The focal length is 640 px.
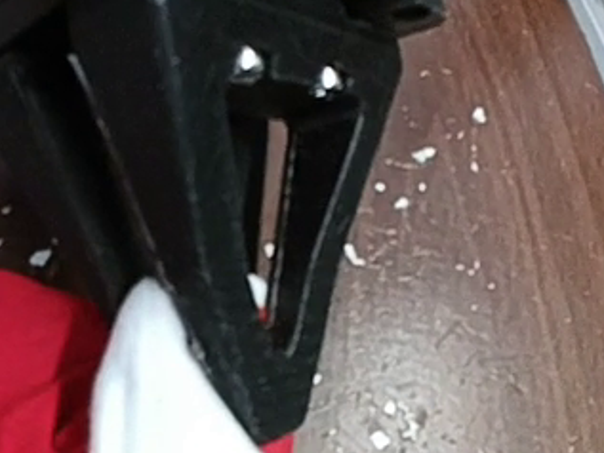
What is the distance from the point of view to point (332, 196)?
0.382ft

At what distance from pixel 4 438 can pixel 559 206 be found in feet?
0.55

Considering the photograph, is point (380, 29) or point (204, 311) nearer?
point (204, 311)

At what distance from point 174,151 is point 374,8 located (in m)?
0.05

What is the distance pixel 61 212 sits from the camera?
0.354ft

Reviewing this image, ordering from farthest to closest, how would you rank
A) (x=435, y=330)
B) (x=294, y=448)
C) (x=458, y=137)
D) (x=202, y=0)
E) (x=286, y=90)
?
1. (x=458, y=137)
2. (x=435, y=330)
3. (x=294, y=448)
4. (x=286, y=90)
5. (x=202, y=0)

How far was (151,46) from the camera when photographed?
0.08 metres

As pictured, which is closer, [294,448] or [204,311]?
[204,311]

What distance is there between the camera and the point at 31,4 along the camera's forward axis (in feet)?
0.31

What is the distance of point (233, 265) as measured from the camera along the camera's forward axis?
9.7 centimetres

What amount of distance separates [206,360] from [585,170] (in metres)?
0.16

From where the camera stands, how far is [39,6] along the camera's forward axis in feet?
0.30

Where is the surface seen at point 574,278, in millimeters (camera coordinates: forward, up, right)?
(176, -14, 80)

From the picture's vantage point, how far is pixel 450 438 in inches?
5.41

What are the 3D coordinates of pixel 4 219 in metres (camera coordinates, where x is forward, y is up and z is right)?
(0.140, 0.002, -0.070)

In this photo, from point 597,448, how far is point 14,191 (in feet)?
0.52

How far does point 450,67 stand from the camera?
0.22 meters

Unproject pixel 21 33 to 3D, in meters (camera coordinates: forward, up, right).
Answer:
(0.097, 0.033, -0.046)

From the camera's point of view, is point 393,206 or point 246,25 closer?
point 246,25

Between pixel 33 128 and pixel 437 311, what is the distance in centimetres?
10.3

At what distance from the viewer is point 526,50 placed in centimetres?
24.0

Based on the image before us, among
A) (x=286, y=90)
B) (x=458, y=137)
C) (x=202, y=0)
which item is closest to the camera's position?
(x=202, y=0)

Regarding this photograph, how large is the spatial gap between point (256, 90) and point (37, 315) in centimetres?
6.4
